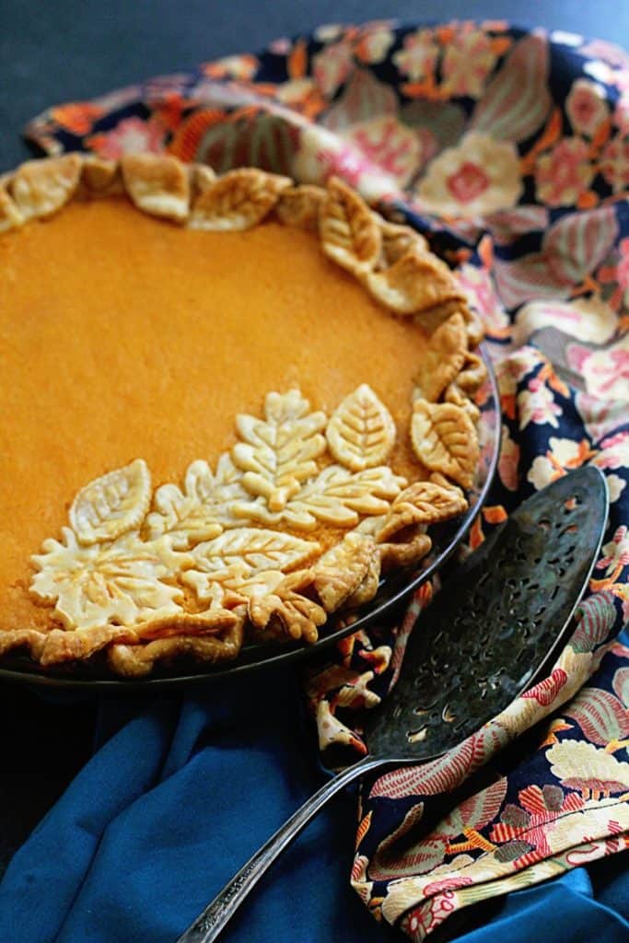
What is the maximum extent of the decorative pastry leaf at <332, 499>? 0.070 m
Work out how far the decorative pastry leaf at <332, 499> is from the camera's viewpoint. 0.696 m
